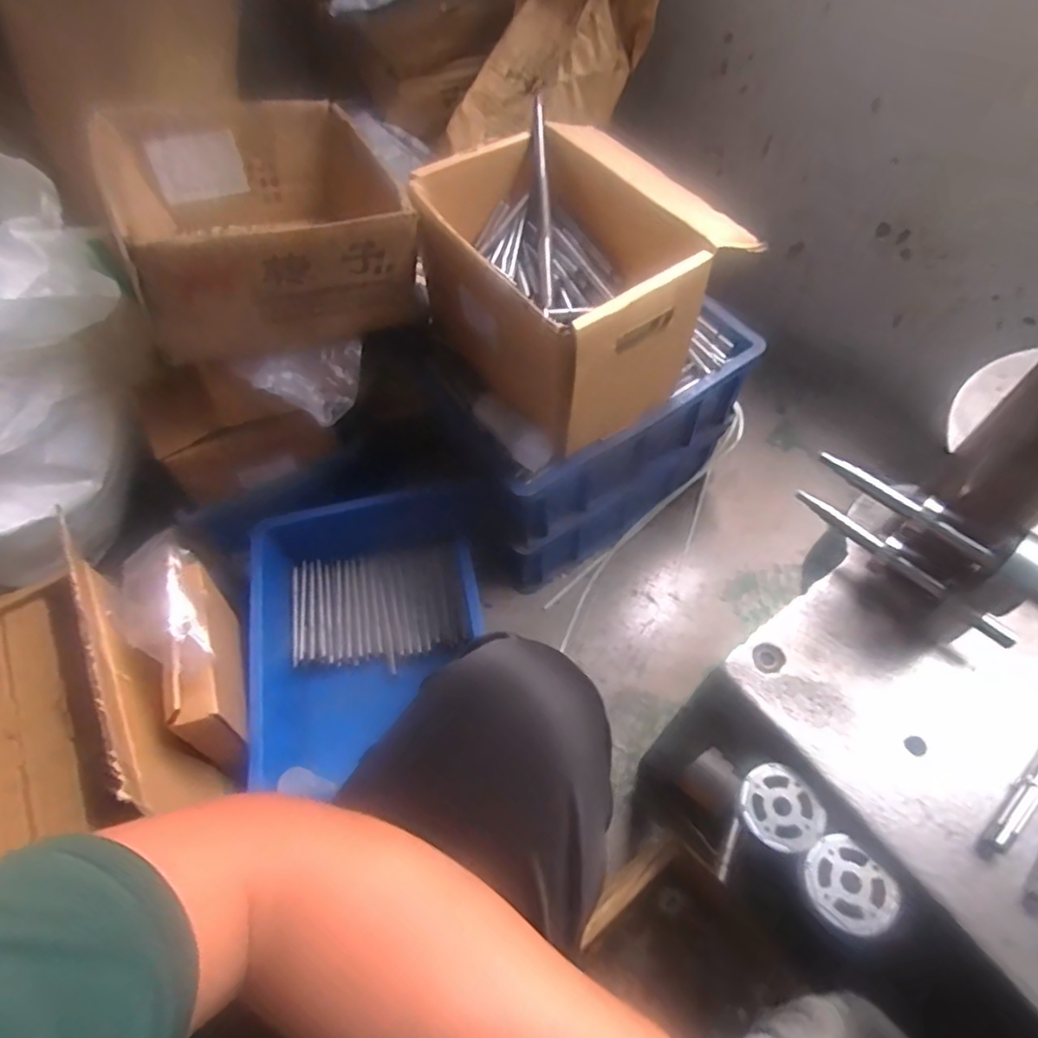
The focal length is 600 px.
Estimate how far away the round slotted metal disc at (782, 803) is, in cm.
40.0
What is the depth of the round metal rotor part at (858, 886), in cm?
37.1
